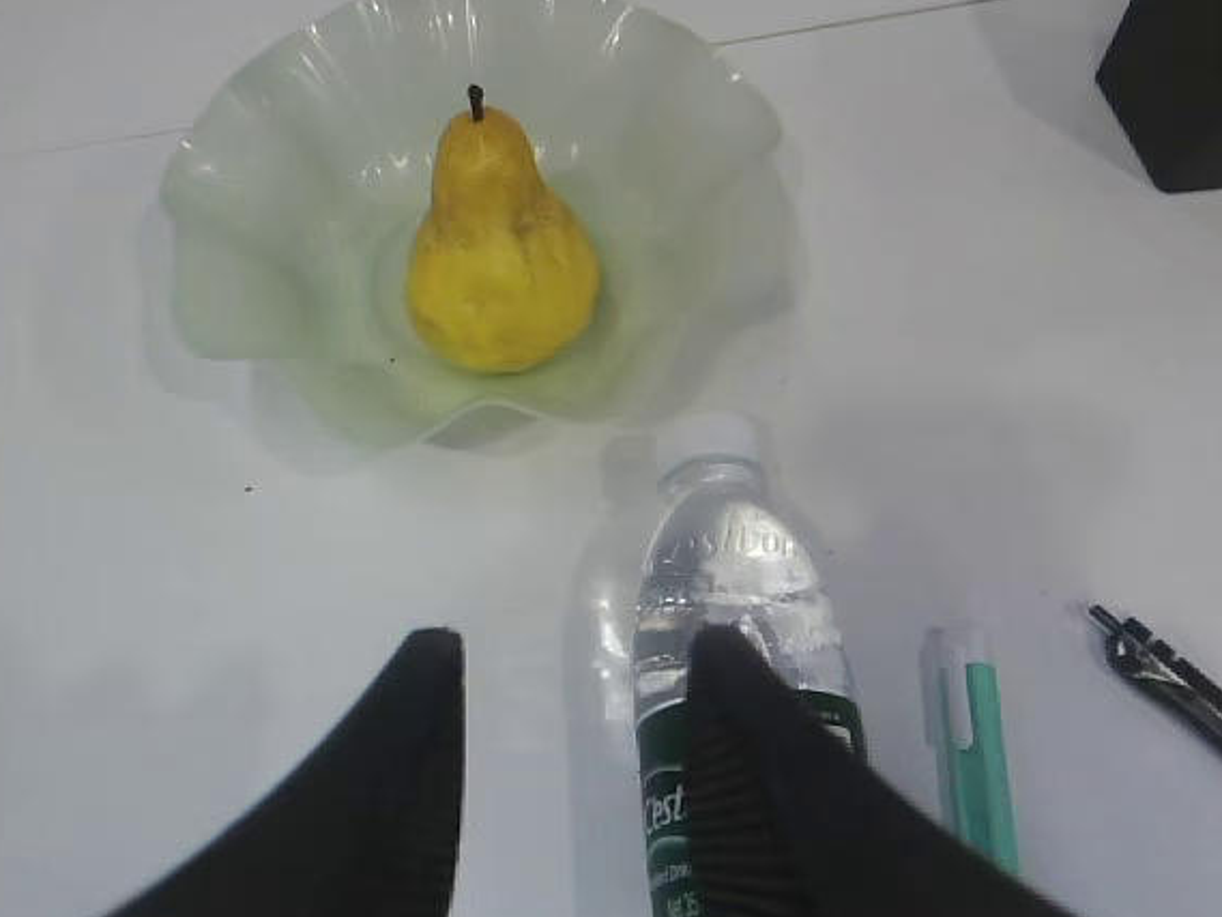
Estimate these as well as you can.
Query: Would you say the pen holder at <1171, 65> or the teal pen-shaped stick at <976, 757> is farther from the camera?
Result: The pen holder.
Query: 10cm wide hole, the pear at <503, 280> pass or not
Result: Yep.
